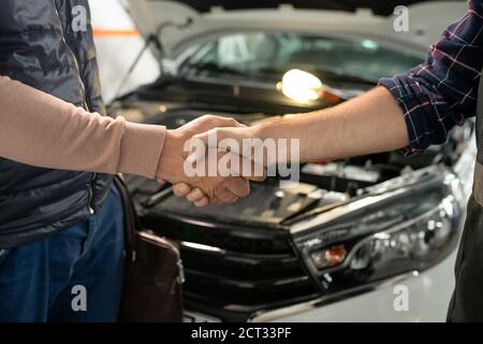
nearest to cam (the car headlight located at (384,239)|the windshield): the car headlight
